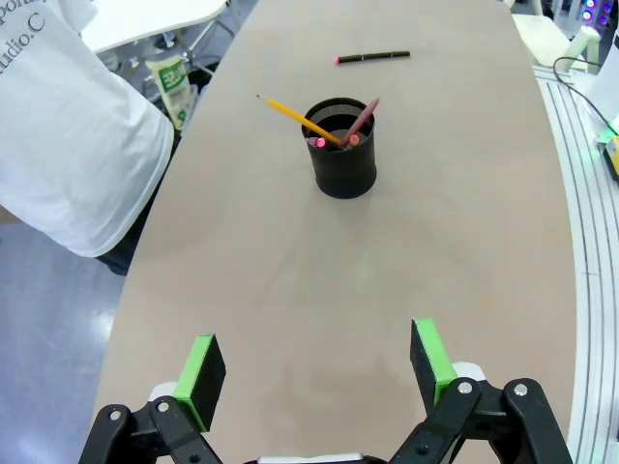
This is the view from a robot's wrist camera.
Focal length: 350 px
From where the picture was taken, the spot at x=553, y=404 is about 12 inches away.
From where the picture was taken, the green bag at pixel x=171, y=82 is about 63 inches away.
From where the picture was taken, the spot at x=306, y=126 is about 14 inches away.
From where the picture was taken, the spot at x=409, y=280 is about 16 inches away.
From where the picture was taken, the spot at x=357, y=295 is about 16 inches away.
